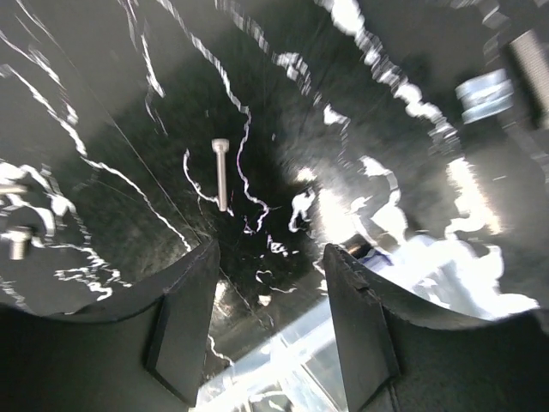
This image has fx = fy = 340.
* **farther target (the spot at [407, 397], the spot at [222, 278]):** spot at [222, 278]
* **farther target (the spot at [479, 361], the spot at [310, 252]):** spot at [310, 252]
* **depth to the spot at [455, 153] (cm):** 17.3
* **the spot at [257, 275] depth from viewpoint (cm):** 17.9
